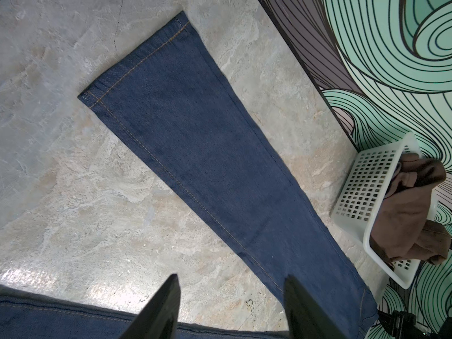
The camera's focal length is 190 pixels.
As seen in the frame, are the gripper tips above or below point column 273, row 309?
Above.
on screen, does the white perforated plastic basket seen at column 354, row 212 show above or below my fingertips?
Above.
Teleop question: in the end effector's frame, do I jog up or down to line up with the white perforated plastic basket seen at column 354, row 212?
Down.
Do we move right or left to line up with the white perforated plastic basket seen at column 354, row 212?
Right.
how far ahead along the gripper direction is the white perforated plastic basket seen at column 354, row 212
10.2 inches.
